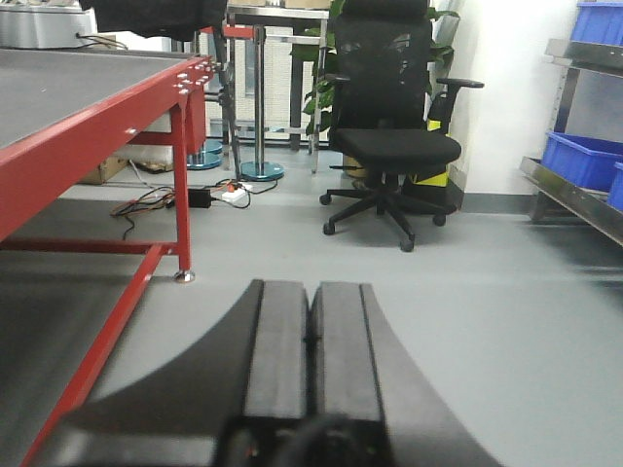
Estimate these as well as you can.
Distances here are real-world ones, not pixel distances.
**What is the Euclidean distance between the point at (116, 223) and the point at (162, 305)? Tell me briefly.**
Somewhere around 0.72 metres.

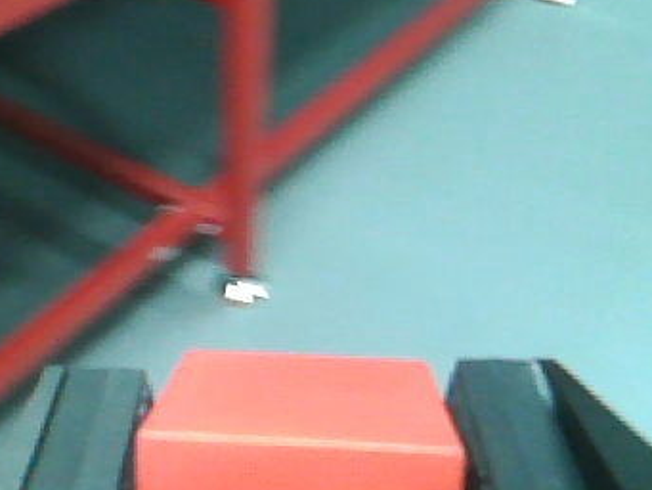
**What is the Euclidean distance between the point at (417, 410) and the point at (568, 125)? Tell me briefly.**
Somewhere around 2.04 metres.

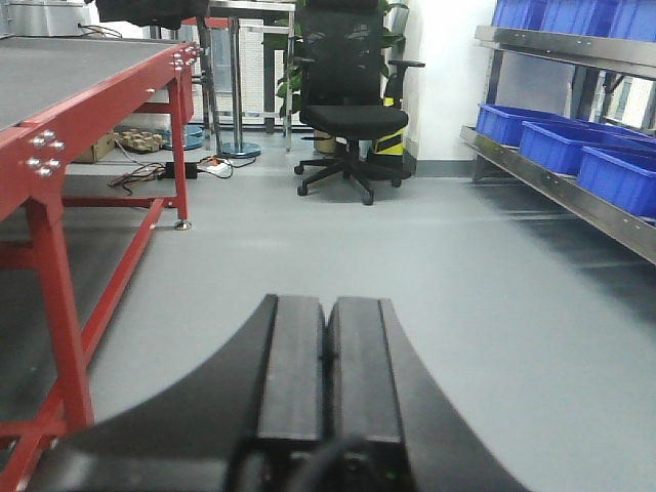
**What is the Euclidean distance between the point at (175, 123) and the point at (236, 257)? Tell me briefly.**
Somewhere around 0.63 metres.

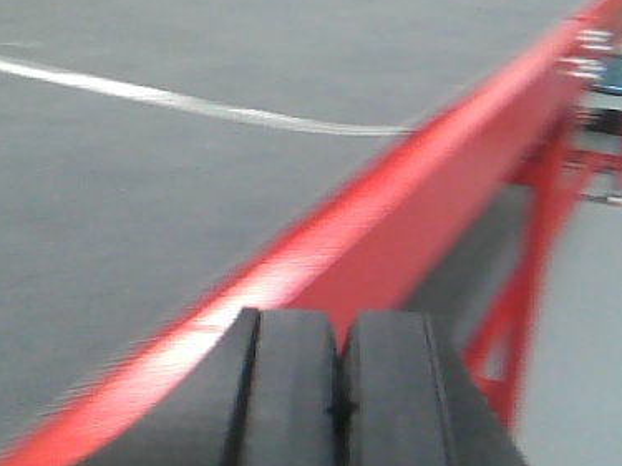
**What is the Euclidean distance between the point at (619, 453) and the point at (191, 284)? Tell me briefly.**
Somewhere around 1.21 metres.

